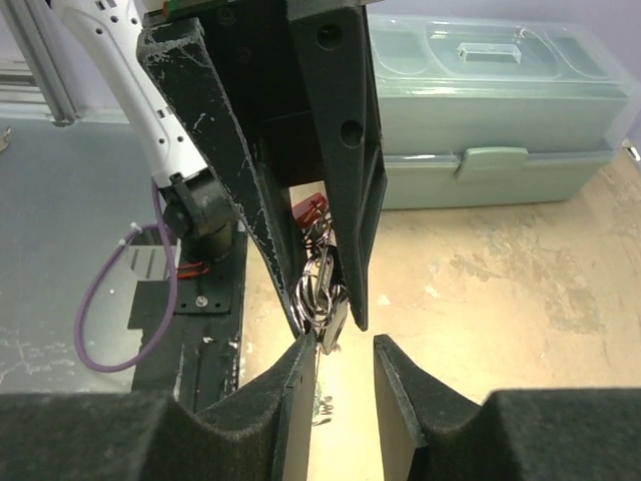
Estimate how far from the lens the spot at x=285, y=439 is. Say it as you would aloud.
Seventy-six millimetres
Estimate how far from the lens the spot at x=446, y=371 is. Say it as you would aloud.
Five hundred fifteen millimetres
Estimate how far from the lens the spot at x=262, y=273 is. Say it as you would aloud.
Five hundred eighty-four millimetres
Estimate how far from the lens the spot at x=395, y=148 is. Say it as you would aloud.
Five hundred sixty-three millimetres
Estimate how far from the lens the spot at x=102, y=326 is. Say it as you would aloud.
Five hundred twenty-one millimetres
Estimate how far from the lens the spot at x=529, y=373 is. Say it as you would aloud.
Five hundred eighteen millimetres
I'd like the distance from the camera to the spot at x=398, y=301. Say it as you would aloud.
Five hundred seventy millimetres
How far is the spot at x=102, y=326 located from the spot at x=398, y=301? Say it as you would aloud.
Three hundred sixty millimetres
